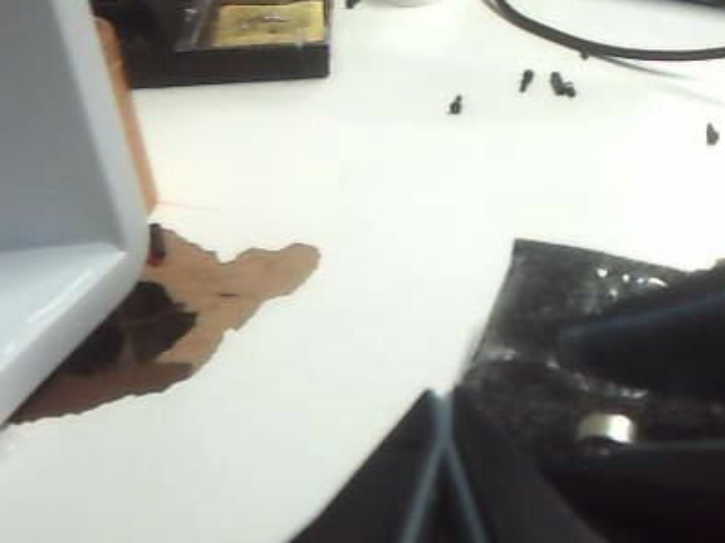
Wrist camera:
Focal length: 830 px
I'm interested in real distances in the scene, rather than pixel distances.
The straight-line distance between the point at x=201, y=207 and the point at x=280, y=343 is 3.3 inches.
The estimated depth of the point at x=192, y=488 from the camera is 8.2 inches.
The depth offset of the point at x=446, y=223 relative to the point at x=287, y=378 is 2.2 inches.
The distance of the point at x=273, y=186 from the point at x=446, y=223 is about 2.7 inches.
